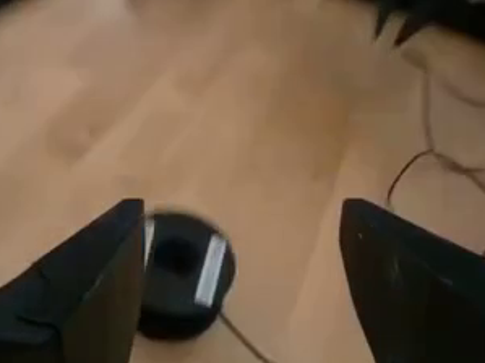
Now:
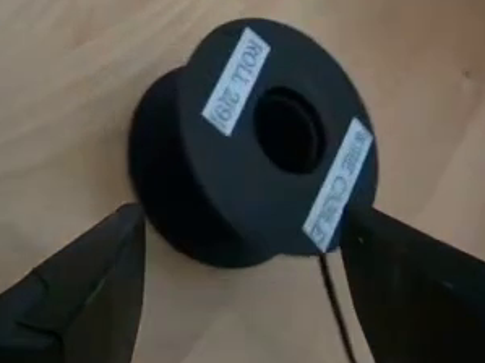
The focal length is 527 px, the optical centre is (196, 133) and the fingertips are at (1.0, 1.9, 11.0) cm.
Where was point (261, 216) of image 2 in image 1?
[175, 298]
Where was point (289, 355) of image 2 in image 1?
out of view
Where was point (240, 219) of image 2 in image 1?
[167, 304]
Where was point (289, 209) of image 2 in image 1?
[185, 292]
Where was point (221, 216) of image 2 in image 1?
[150, 307]
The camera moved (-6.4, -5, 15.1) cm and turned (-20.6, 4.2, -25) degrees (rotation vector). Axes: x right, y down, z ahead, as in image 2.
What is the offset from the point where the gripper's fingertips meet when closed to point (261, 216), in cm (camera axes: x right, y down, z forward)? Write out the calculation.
In image 1: (175, 298)
Lens distortion: small
Without the rotation = (175, 298) rotated by (20.6, -4.2, 25) degrees = (113, 78)
Shift in x = 113 - 261 = -148 px
Pixels from centre = 113 - 196 = -83 px
Depth = (focal length * move right - pixels from centre * move ahead) / shift = (527 * (-6.4) - (-83) * 15.1) / (-148) = (-3372.8 - (-1253.3)) / (-148) = -2119.5 / (-148) = 14.3 cm
Right of the camera = (x - centre x) * depth / focal length = (261 - 196) * 14.3 / 527 = 1.8 cm
Down from the camera = (y - centre y) * depth / focal length = (216 - 133) * 14.3 / 527 = 2.3 cm
From the fingertips = (right, down, depth) - fingertips = (1.8, 2.3, 14.3) - (1.0, 1.9, 11.0) = (0.8, 0.4, 3.3) cm
Between the fingers? no
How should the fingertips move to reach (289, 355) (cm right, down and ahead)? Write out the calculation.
In image 1: out of view, so can't triangulate
Estimated depth: about 16.6 cm
Right of the camera = (x - centre x) * depth / focal length = (289 - 196) * 16.6 / 527 = 2.9 cm
Down from the camera = (y - centre y) * depth / focal length = (355 - 133) * 16.6 / 527 = 7.0 cm
From the fingertips = (right, down, depth) - fingertips = (2.9, 7.0, 16.6) - (1.0, 1.9, 11.0) = (1.9, 5.1, 5.6) cm
Between the fingers? no
